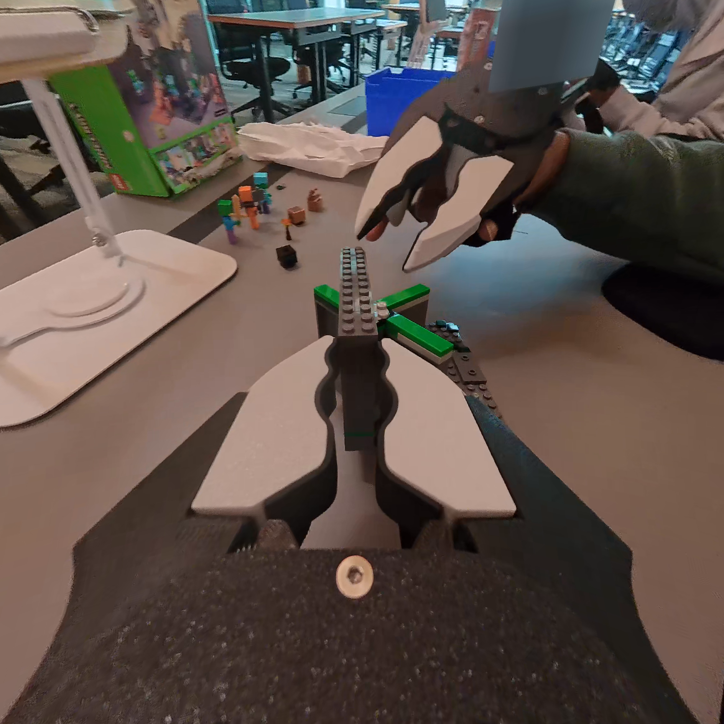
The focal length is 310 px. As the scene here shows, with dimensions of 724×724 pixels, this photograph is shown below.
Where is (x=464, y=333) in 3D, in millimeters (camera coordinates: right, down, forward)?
(90, -25, 272)

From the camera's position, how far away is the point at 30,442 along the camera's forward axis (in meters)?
0.194

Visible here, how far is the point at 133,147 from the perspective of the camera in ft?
1.235

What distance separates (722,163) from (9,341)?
0.564 m

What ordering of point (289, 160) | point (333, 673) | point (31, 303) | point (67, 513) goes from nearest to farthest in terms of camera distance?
point (333, 673)
point (67, 513)
point (31, 303)
point (289, 160)

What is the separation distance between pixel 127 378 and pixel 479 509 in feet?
0.853

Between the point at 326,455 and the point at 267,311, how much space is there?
233 millimetres

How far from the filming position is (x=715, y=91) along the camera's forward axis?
0.646m

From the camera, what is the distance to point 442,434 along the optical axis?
81mm

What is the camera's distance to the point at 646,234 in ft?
0.868

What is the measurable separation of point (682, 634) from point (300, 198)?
52.2cm

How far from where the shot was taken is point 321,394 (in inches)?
3.74

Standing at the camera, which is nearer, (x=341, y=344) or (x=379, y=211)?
(x=341, y=344)

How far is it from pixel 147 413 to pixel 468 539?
226mm

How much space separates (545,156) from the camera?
9.38 inches

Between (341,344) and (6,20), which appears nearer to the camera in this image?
(341,344)

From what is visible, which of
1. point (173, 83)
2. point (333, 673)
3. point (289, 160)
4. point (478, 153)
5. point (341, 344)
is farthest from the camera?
point (289, 160)

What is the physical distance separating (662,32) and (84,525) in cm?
138.6

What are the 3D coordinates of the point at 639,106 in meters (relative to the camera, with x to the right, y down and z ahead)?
(0.582, -0.535, 0.656)

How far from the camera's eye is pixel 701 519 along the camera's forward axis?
178 mm

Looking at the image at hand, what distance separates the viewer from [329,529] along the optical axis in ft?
0.553

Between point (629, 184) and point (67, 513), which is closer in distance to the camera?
point (67, 513)

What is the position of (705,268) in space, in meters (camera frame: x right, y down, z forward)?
(0.299, -0.082, 0.272)
